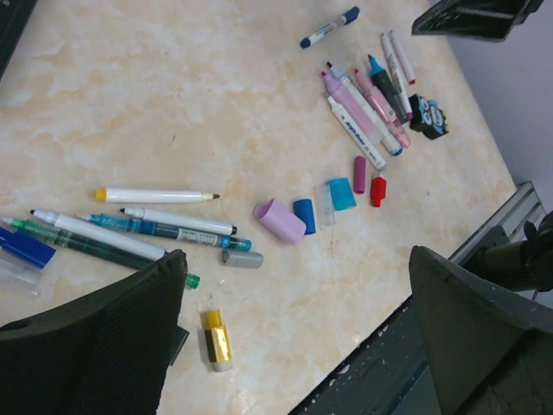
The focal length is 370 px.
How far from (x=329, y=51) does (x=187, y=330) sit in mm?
352

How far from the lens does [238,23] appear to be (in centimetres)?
37.3

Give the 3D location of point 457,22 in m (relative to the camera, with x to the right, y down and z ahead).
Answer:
(0.151, -0.155, 0.301)

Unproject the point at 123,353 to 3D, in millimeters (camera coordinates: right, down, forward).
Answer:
(-38, 37, 96)

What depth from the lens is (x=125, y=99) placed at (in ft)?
0.932

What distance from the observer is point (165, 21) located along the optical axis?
0.324 meters

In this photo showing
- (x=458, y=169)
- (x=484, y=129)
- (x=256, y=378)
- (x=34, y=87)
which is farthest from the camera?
(x=484, y=129)

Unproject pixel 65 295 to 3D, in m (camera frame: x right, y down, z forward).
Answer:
(-0.125, 0.052, 0.229)

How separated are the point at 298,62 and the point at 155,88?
0.565 ft

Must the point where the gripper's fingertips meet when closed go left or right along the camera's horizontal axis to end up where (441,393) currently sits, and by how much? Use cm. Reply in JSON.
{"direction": "right", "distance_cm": 4.2}

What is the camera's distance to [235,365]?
0.274 meters

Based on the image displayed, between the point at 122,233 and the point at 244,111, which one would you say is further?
the point at 244,111

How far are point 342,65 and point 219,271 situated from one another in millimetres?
305

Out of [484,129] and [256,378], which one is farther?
[484,129]

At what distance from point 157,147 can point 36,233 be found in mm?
101

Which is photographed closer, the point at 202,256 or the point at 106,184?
the point at 106,184

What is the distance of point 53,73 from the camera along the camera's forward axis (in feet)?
0.855

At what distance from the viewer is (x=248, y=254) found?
29.5 centimetres

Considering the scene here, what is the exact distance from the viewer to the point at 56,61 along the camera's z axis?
0.264m

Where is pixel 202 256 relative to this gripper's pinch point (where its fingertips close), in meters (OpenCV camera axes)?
(-0.064, 0.017, 0.134)

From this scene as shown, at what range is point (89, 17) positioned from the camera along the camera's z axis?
28.6 cm

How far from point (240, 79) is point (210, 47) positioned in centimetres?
3.8

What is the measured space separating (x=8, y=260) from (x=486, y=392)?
238mm

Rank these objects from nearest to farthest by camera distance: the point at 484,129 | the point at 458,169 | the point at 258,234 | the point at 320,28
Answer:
1. the point at 258,234
2. the point at 320,28
3. the point at 458,169
4. the point at 484,129

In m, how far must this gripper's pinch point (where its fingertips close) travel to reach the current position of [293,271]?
0.180

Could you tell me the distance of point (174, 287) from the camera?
133mm

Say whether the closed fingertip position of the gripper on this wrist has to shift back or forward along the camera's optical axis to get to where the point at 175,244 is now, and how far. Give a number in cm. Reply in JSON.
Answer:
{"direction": "forward", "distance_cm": 12.5}
